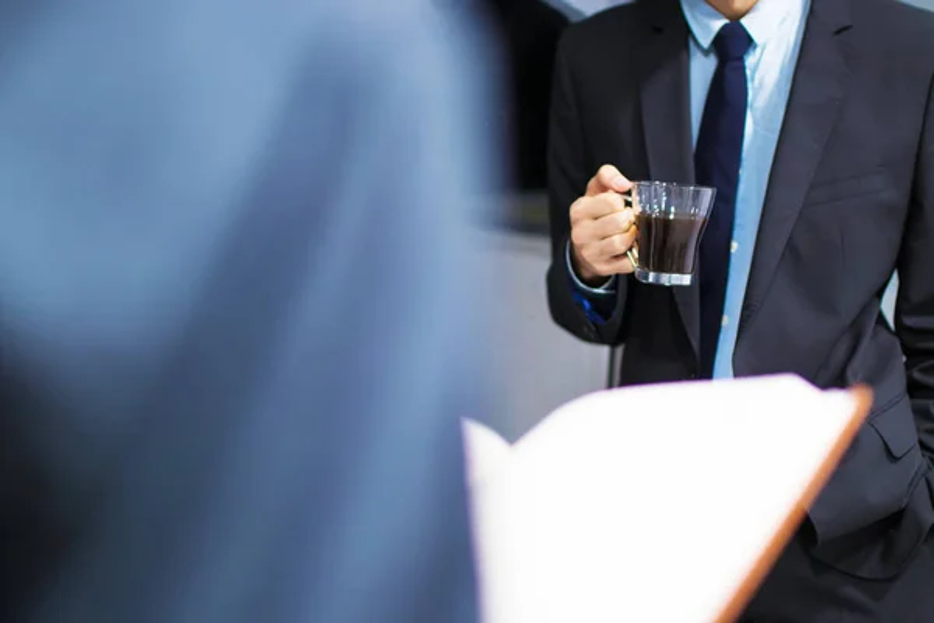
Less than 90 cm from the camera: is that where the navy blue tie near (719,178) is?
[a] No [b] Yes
a
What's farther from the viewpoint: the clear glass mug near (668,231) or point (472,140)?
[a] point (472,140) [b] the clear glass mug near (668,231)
b
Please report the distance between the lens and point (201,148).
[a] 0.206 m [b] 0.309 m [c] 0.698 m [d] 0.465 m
c
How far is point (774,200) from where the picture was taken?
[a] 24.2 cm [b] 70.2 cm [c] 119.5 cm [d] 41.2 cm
c
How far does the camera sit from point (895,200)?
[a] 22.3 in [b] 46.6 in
b
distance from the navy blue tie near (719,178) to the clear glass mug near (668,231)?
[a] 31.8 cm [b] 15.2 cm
b
